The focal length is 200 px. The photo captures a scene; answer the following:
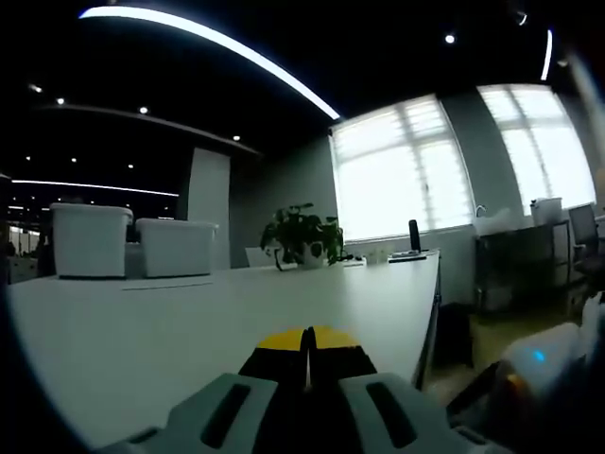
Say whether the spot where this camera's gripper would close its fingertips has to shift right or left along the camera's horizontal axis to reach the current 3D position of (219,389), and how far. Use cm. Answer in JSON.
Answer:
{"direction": "left", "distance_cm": 2.9}

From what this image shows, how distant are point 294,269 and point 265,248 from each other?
7.11 inches

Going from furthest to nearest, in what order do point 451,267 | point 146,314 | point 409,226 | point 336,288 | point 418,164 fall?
point 418,164 → point 451,267 → point 409,226 → point 336,288 → point 146,314

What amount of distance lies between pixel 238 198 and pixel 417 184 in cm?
318.5

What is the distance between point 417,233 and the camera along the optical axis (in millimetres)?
1167

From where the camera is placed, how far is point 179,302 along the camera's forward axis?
0.297 metres

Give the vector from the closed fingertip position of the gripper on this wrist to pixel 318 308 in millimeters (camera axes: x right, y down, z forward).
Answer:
(16, 60, 140)

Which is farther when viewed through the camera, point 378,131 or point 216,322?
point 378,131

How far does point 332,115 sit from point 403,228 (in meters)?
1.709

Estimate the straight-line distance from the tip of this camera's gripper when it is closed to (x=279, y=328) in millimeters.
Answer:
93

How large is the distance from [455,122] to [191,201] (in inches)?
148.93

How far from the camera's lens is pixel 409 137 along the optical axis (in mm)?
2068

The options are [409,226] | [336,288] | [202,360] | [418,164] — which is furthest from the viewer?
[418,164]

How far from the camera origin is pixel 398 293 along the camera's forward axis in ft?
0.936

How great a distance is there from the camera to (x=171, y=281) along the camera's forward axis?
0.574 metres

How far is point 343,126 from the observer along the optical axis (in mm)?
2606

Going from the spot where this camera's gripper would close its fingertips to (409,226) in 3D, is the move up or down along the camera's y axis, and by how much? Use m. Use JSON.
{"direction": "up", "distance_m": 0.074}

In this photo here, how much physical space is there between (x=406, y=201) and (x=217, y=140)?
2.950 meters

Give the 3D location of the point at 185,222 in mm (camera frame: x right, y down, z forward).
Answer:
(-532, -32, 746)

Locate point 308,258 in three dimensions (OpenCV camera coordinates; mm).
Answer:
(0, 134, 932)

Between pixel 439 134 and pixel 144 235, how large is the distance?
9.309ft

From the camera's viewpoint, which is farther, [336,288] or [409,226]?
[409,226]

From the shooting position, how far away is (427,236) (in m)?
1.861

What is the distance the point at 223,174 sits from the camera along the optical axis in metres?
3.062

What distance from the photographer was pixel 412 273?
43.8 cm

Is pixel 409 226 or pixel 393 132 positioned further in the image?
pixel 393 132

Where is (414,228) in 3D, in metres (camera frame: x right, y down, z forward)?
(0.691, -0.011, 1.172)
